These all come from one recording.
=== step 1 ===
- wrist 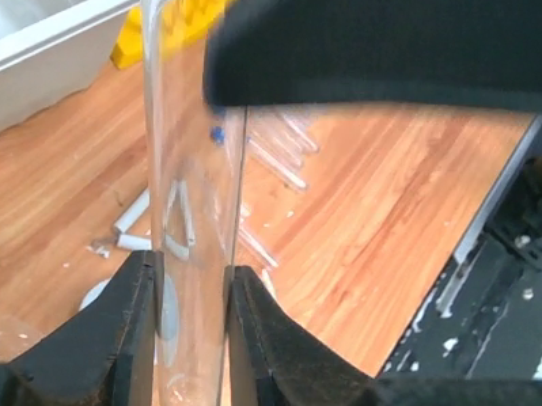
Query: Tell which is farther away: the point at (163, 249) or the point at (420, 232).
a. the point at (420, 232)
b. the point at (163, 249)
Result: a. the point at (420, 232)
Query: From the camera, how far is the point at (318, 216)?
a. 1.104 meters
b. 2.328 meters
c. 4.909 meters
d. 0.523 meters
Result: d. 0.523 meters
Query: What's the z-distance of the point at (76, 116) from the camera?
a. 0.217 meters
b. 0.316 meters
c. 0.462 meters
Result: c. 0.462 meters
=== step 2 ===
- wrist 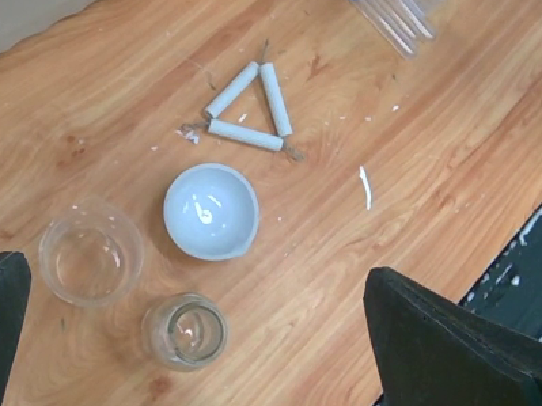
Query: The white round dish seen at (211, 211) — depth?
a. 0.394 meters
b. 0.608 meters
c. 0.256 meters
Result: a. 0.394 meters
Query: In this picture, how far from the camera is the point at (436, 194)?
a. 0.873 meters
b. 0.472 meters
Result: b. 0.472 meters
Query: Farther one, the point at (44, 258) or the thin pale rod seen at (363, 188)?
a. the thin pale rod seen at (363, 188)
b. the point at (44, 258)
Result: a. the thin pale rod seen at (363, 188)
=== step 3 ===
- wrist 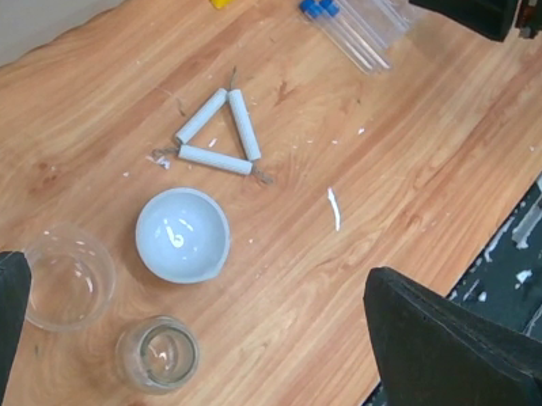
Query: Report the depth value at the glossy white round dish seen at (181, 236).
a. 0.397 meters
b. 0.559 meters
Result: a. 0.397 meters
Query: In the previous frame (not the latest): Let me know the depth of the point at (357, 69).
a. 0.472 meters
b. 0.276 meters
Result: a. 0.472 meters
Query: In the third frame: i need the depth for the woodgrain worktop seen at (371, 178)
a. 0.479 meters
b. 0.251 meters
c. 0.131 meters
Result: a. 0.479 meters
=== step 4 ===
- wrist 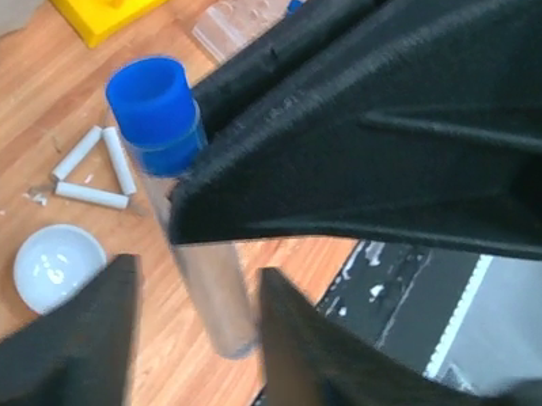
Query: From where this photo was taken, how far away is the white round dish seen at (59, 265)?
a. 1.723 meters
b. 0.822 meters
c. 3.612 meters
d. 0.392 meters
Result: d. 0.392 meters
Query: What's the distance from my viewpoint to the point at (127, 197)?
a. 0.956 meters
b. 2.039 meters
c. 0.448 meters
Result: c. 0.448 meters
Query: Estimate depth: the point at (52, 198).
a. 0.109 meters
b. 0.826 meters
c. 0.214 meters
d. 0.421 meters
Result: d. 0.421 meters
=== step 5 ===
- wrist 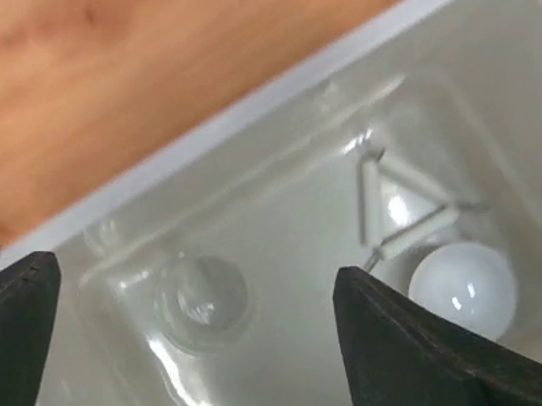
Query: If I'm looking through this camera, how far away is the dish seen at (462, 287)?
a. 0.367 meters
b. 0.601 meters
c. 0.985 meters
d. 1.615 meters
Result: a. 0.367 meters
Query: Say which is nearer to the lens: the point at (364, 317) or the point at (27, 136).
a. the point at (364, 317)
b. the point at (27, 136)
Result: a. the point at (364, 317)
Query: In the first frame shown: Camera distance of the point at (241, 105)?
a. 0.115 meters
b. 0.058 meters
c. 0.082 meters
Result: c. 0.082 meters
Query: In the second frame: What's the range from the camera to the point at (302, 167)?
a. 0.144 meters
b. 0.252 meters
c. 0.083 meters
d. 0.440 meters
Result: d. 0.440 meters
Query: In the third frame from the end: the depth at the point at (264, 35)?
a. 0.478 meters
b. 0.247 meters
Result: a. 0.478 meters
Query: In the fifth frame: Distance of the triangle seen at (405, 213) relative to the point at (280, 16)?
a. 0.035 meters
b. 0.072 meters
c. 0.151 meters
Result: c. 0.151 meters
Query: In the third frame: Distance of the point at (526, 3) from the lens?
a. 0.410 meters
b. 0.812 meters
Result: a. 0.410 meters
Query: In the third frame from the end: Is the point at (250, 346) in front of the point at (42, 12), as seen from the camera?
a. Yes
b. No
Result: b. No
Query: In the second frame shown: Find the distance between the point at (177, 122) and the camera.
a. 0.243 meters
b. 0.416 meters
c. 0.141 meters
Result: b. 0.416 meters
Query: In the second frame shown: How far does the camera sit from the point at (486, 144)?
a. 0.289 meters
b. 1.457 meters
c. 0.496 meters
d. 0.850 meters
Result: c. 0.496 meters
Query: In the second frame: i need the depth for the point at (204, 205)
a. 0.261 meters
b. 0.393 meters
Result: b. 0.393 meters
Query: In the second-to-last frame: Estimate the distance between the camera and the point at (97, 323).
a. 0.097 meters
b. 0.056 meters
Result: a. 0.097 meters
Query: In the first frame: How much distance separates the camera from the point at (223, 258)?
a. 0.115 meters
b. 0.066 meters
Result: a. 0.115 meters
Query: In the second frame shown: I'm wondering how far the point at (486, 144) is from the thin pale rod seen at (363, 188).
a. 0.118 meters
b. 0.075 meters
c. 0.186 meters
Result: a. 0.118 meters
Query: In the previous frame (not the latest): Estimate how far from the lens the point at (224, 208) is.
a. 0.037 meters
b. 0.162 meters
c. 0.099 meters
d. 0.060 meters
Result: c. 0.099 meters
